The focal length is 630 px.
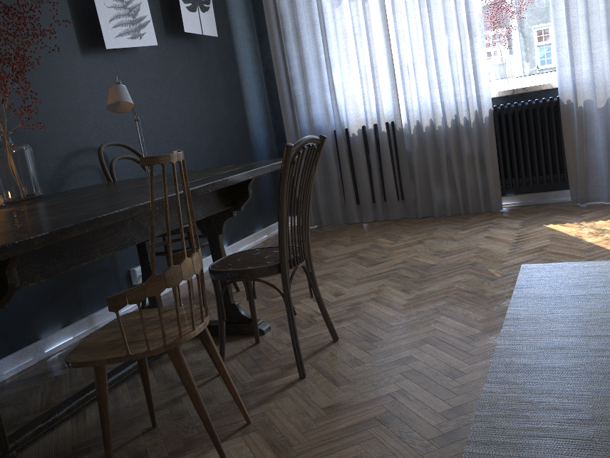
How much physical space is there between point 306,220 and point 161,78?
2036 mm

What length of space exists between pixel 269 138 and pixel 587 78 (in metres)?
2.42

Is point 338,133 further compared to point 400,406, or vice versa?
point 338,133

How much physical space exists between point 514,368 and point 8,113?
7.88ft

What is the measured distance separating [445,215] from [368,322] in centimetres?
221

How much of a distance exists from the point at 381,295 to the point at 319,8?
259 cm

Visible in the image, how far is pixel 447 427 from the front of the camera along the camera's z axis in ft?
5.62

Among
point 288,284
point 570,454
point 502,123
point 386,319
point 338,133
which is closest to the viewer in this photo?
point 570,454

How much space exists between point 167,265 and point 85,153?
0.74m

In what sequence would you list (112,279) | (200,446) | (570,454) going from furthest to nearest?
1. (112,279)
2. (200,446)
3. (570,454)

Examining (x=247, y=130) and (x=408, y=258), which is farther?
(x=247, y=130)

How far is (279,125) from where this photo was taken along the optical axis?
5220 mm

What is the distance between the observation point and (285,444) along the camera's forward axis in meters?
1.78

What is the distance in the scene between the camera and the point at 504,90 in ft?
14.5

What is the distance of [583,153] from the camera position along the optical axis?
163 inches

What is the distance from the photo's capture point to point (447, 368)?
208 centimetres

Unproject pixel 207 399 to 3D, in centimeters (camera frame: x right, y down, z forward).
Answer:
(-33, 58, 217)

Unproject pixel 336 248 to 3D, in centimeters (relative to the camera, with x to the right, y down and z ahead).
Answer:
(21, 13, 418)

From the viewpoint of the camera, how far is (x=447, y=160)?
180 inches

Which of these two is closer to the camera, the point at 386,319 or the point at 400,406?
the point at 400,406

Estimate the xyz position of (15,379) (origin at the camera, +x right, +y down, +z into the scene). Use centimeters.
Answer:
(-123, 63, 270)

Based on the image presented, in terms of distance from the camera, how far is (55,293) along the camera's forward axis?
3051mm

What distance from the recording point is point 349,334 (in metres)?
2.55
